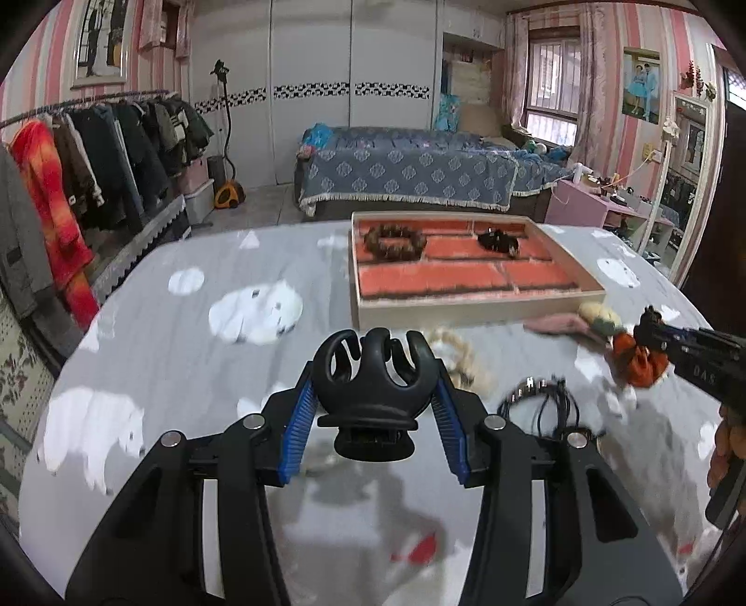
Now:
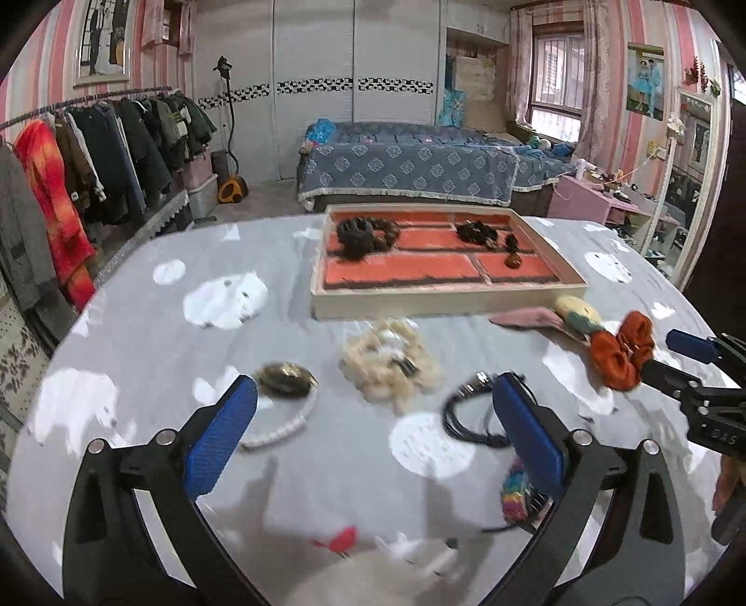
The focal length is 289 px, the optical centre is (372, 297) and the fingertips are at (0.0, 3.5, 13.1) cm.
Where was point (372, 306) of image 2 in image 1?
[415, 316]
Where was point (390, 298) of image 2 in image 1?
[431, 308]
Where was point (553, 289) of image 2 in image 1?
[579, 296]
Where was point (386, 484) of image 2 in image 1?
[457, 489]
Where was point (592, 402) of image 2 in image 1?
[620, 399]
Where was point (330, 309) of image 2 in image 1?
[374, 320]
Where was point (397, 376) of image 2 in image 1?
[454, 385]
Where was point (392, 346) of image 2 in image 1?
[444, 356]
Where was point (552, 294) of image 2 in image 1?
[577, 301]
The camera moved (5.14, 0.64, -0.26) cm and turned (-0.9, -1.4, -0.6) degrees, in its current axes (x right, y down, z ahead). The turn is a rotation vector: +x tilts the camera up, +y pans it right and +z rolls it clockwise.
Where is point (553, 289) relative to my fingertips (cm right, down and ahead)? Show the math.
In image 1: (579, 296)
Lens distortion: too large to triangulate
Depth ≈ 28.2 cm
Right of the camera ≈ 20.6 cm
Down from the camera ≈ -0.9 cm
Offset = (right, down, depth) - fingertips = (20.6, -0.9, 28.2) - (0.0, 3.5, 13.1) = (20.6, -4.4, 15.1) cm
Is that point where the fingertips would close? no
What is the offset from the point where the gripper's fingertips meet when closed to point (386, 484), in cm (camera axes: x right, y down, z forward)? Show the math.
In image 1: (457, 489)
Lens distortion: too large to triangulate
Depth ≈ 16.4 cm
Right of the camera ≈ 1.0 cm
Down from the camera ≈ 12.6 cm
Offset = (right, down, depth) - fingertips = (1.0, 12.6, 16.4) - (0.0, 3.5, 13.1) = (1.0, 9.1, 3.3) cm
Is that point where the fingertips would close? no
